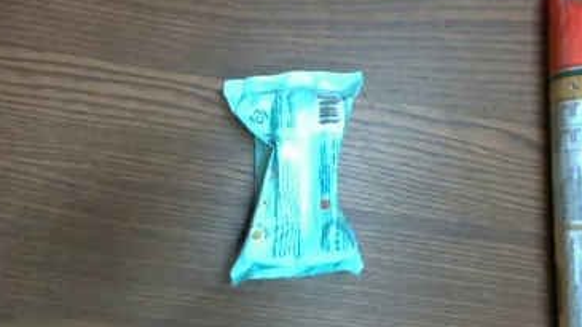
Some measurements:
the point at (351, 198) depth estimate ... 13.4 inches.
depth margin the point at (534, 19) over the point at (332, 196) ... 2.3 inches.
depth at the point at (24, 319) ... 12.3 inches.
true distance the point at (155, 193) to the point at (24, 319) ... 4.4 inches.
